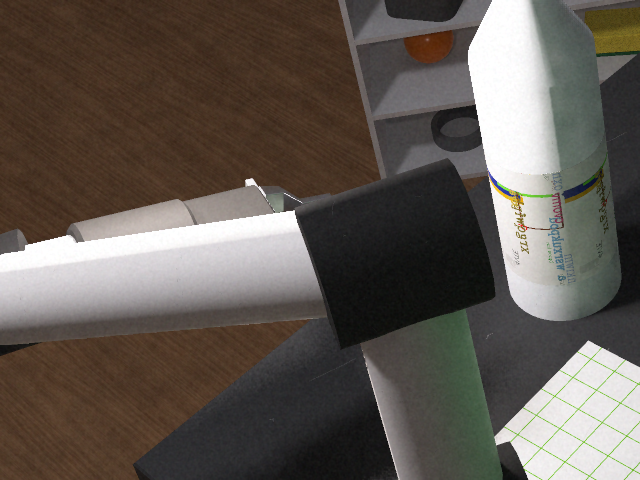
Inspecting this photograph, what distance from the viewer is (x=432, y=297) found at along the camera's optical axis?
2.814 ft

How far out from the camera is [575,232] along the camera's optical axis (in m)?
1.278

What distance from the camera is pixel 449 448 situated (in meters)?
0.936

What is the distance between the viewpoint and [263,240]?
915 millimetres

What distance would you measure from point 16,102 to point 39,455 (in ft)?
2.835

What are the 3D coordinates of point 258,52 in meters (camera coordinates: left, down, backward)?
(0.112, -0.343, -3.203)

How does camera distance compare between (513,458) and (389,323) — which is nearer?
(389,323)

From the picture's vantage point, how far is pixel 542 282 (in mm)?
1317

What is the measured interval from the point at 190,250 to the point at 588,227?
16.58 inches

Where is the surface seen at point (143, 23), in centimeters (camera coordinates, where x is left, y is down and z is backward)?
(33.6, -41.3, -333.9)

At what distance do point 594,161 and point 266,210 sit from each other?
241mm

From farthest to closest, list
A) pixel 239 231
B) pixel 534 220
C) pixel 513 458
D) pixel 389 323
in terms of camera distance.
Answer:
pixel 534 220 → pixel 513 458 → pixel 239 231 → pixel 389 323

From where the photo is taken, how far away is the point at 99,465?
8.456 ft

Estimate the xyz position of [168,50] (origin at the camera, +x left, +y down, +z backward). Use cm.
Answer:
(28.2, -35.3, -326.2)

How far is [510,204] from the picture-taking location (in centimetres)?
127.3

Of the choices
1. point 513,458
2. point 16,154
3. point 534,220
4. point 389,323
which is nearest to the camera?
point 389,323

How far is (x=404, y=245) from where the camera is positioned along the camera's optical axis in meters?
0.848

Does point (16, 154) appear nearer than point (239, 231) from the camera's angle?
No

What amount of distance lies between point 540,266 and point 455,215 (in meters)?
0.466

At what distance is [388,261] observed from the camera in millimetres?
848

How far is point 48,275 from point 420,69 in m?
1.828

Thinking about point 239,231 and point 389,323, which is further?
point 239,231

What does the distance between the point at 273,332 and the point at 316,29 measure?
74.5cm
